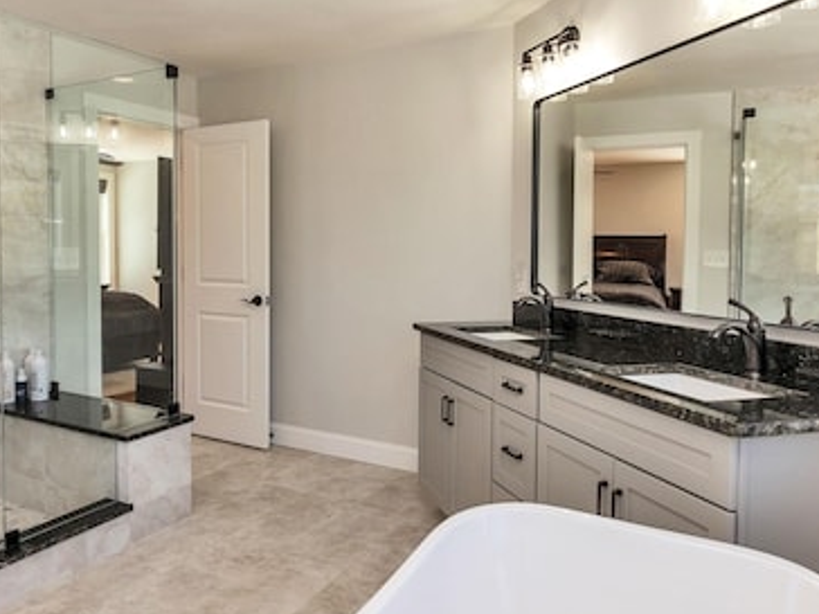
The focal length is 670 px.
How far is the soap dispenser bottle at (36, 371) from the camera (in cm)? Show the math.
Edge pixels: (35, 348), (40, 401)
Physical size ≈ 26.3 cm
Apparent size = √((40 - 35)² + (401 - 348)²) = 53 px
Depth = focal length × physical size / apparent size = 670 × 26.3 / 53 = 332.5 cm
